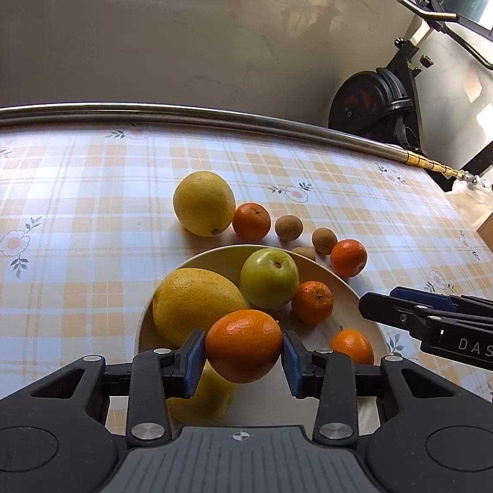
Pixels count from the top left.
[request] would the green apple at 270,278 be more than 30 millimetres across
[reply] yes
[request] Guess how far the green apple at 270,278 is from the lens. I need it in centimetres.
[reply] The green apple at 270,278 sits about 23.7 centimetres away.
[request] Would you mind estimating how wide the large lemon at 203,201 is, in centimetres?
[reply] I'd say 5.3 centimetres.
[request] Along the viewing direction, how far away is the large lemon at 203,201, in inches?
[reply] It's roughly 10.5 inches from the lens.
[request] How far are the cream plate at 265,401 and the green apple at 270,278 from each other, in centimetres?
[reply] Close to 9.0 centimetres.
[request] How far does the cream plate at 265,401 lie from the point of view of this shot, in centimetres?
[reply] 21.1 centimetres from the camera.
